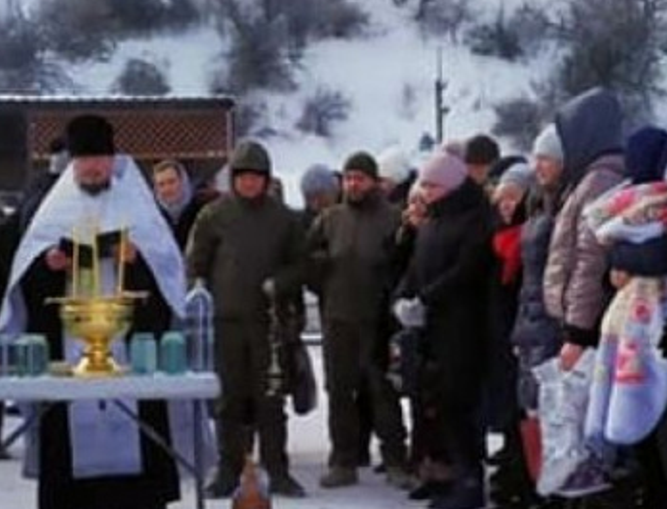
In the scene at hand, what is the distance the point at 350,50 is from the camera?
52194 millimetres

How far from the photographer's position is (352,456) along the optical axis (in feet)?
28.4

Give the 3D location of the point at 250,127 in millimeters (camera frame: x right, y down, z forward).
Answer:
(-2193, -3362, 45341)

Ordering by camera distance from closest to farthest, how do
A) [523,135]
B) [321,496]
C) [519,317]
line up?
[519,317] → [321,496] → [523,135]

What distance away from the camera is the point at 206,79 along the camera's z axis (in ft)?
160

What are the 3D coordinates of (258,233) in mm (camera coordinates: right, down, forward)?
(-359, -101, 8190)

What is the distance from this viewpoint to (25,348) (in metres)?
6.59

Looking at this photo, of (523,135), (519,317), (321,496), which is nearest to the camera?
(519,317)

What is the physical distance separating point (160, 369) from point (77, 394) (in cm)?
49

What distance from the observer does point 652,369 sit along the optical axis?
18.6ft

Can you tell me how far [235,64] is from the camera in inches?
1934

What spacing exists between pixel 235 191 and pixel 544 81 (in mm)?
42318

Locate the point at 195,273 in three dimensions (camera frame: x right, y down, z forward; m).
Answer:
(-0.67, 0.09, 8.21)

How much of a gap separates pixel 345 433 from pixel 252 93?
40.2 meters

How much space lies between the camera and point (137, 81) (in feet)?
155

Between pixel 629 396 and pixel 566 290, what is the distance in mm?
668

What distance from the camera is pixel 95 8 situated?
168 feet

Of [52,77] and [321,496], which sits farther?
[52,77]

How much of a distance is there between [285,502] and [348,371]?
2.95 ft

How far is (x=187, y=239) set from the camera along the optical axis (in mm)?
8766

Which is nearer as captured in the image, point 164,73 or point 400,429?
point 400,429

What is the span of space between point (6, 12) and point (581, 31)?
17.6 metres
